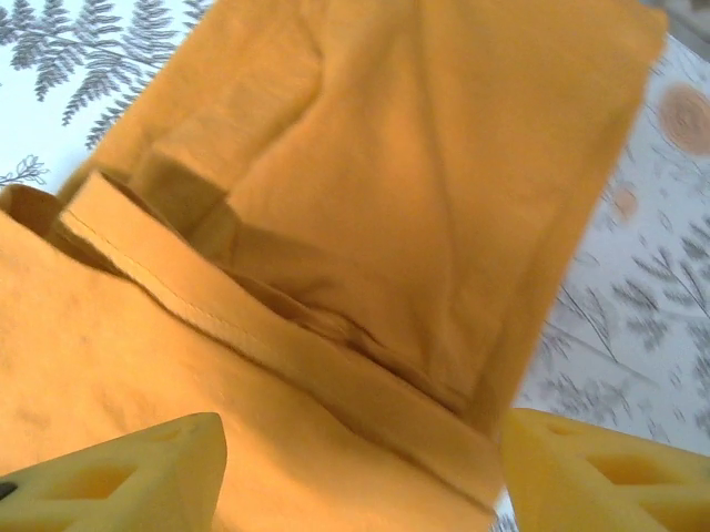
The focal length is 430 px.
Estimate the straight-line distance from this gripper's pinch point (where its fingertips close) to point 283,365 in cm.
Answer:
4.1

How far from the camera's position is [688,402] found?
0.198 m

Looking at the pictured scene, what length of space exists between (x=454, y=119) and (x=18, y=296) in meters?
0.161

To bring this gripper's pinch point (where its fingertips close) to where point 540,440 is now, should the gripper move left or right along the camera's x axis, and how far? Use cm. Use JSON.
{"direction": "right", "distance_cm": 3.0}

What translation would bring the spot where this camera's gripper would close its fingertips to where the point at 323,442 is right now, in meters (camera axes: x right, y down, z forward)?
(-0.012, 0.017, 0.035)

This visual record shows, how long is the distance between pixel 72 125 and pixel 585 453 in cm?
19.2

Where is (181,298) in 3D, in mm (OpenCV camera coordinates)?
(-49, 9, 120)

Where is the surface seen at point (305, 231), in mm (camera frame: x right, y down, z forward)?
(-18, -12, 150)

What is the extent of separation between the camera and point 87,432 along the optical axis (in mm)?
127

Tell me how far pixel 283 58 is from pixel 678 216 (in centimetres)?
20.3

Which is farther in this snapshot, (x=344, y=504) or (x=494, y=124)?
(x=494, y=124)

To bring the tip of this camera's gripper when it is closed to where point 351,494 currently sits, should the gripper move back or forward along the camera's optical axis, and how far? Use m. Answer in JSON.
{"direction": "forward", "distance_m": 0.037}

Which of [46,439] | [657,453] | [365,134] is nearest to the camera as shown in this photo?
[657,453]

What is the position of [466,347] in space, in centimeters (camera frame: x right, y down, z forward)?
(4.2, 3.2, 16.8)

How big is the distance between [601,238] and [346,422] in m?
0.151

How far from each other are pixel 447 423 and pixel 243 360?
0.067 metres

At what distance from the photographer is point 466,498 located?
135 millimetres

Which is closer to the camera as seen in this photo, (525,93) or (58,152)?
(58,152)

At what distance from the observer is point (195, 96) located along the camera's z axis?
0.553 feet

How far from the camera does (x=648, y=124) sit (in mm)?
220

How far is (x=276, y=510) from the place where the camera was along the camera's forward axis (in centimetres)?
13.3

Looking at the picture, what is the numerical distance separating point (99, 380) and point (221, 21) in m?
0.145

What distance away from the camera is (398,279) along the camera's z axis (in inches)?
6.34

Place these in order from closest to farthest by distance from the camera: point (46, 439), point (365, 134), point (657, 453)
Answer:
point (657, 453)
point (46, 439)
point (365, 134)

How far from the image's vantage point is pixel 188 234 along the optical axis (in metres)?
0.144

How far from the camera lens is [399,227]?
0.163 metres

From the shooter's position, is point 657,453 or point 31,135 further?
point 31,135
